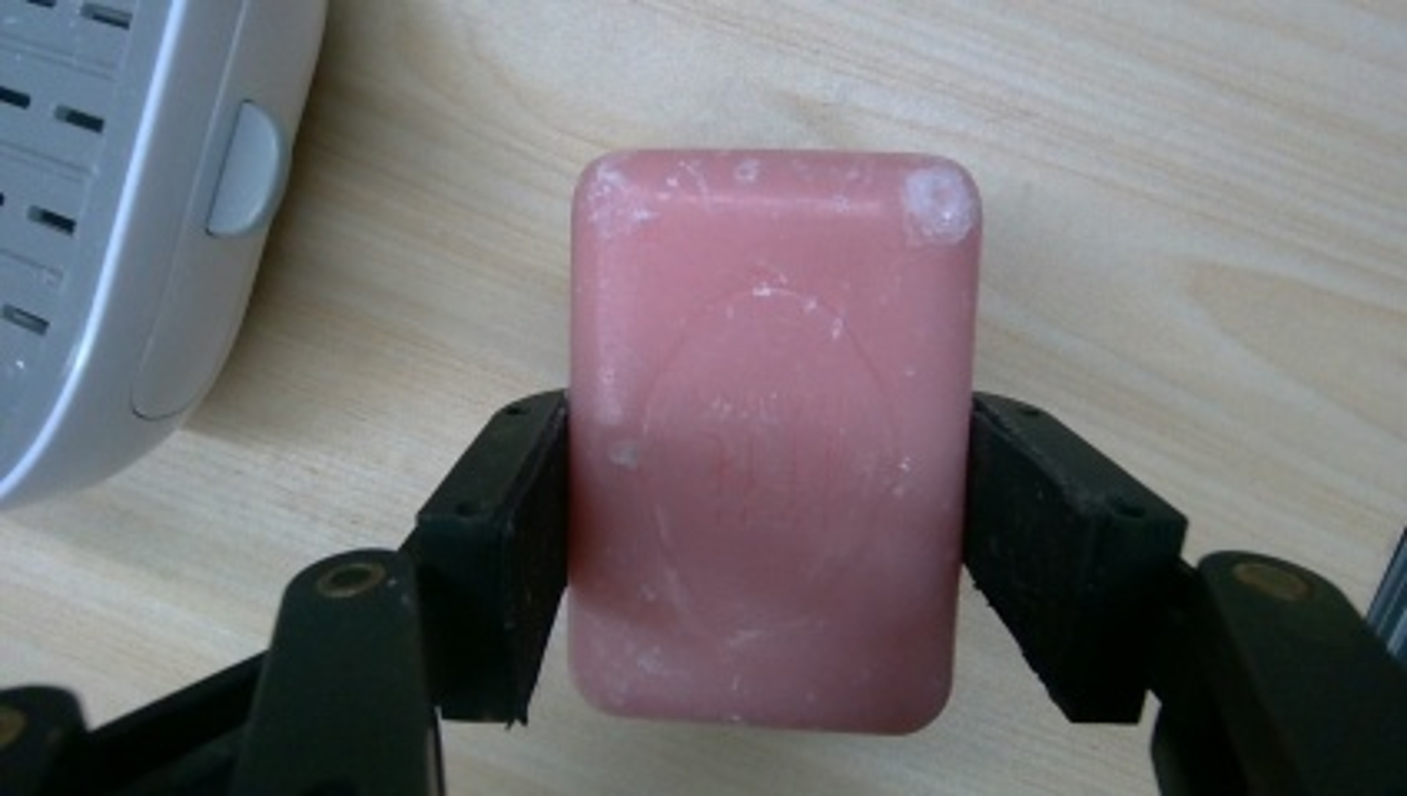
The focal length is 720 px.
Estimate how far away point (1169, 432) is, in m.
0.144
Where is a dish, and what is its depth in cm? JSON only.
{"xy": [104, 217], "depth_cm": 10.9}
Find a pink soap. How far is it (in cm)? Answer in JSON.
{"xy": [771, 442], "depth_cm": 8.6}
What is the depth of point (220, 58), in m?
0.114
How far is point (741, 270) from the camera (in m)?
0.085
